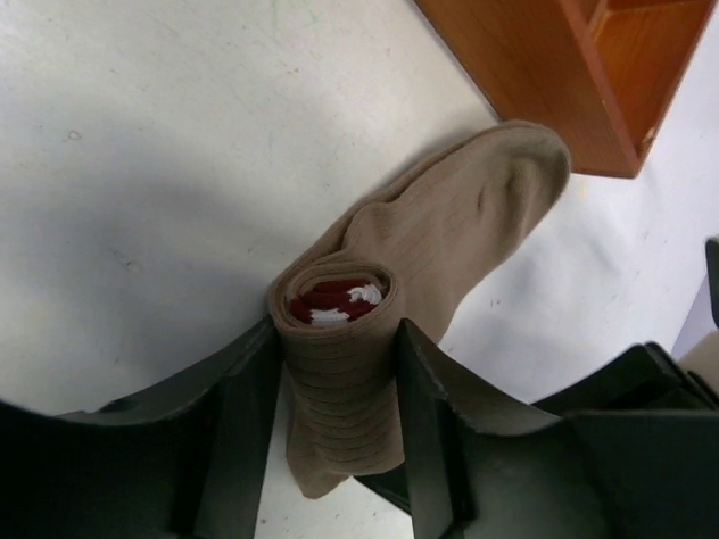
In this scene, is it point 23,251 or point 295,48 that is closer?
point 23,251

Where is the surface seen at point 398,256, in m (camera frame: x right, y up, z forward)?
(0.015, 0.005, 0.176)

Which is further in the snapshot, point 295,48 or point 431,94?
point 431,94

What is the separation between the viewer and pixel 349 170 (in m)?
0.155

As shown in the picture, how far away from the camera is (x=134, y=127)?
0.109 meters

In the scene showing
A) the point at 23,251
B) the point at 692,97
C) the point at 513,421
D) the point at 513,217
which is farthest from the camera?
the point at 692,97

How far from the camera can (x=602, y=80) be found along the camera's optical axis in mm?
153

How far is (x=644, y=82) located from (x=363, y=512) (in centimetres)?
24.7

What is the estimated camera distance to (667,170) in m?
0.367

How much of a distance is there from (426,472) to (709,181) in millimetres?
541

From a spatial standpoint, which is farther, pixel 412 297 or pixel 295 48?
pixel 412 297

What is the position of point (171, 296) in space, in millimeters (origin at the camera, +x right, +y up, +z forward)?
(-54, -8, 127)

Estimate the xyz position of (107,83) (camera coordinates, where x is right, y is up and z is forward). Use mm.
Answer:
(-59, 43, 102)

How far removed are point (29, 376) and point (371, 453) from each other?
0.103 metres

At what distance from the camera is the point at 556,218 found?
26.6cm

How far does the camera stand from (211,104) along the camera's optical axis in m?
0.119

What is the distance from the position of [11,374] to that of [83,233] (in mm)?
38

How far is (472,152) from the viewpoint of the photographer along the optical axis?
0.177 m

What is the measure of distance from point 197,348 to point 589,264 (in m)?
0.283

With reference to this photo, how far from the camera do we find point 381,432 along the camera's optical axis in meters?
0.150

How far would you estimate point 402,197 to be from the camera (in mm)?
166

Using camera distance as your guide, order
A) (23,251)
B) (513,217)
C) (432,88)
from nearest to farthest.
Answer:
(23,251) < (432,88) < (513,217)
